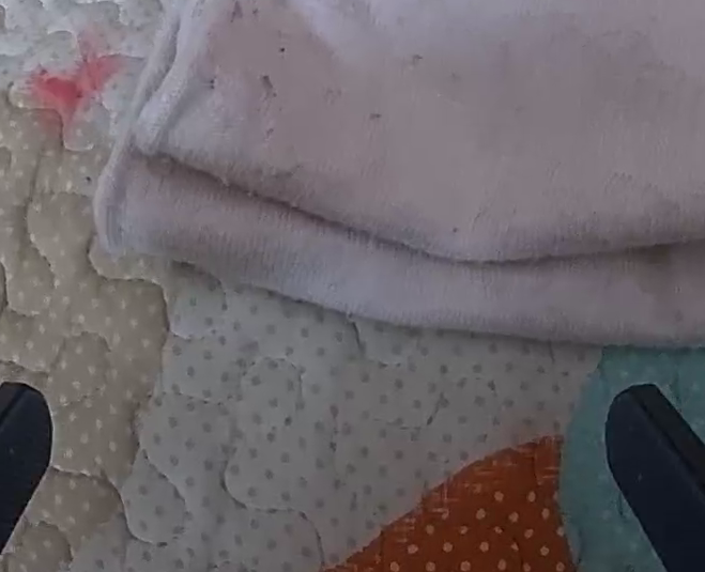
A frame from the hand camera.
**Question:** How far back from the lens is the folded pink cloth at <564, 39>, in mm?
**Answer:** Roughly 128 mm.

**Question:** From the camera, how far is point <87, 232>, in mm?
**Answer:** The camera is 153 mm from point <87, 232>.

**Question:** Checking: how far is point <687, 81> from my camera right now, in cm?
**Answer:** Depth: 12.2 cm.

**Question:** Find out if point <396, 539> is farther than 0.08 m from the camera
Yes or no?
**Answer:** Yes.

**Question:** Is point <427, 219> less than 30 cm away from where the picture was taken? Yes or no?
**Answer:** Yes.

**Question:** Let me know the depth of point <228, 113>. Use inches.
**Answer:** About 4.8 in.

